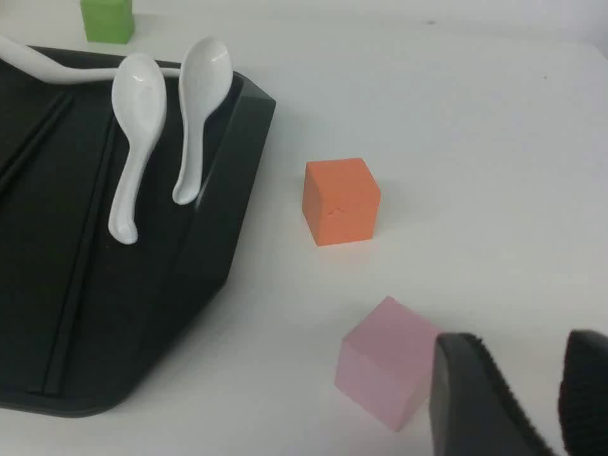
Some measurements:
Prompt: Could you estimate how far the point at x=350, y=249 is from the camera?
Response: 33.9 centimeters

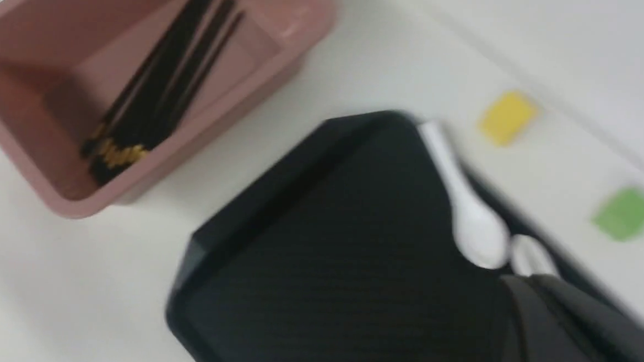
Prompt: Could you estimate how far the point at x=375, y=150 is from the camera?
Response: 51.3 centimeters

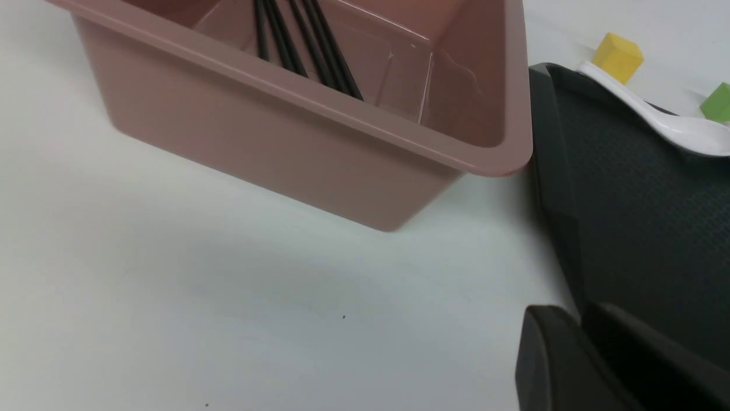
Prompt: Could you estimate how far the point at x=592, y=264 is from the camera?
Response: 32.0 centimeters

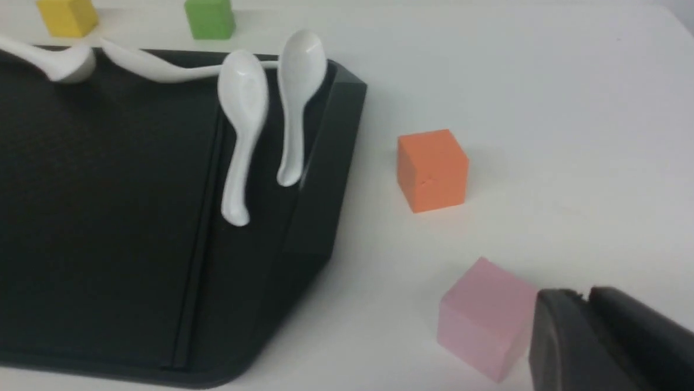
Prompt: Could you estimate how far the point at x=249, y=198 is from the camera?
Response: 35.3 centimeters

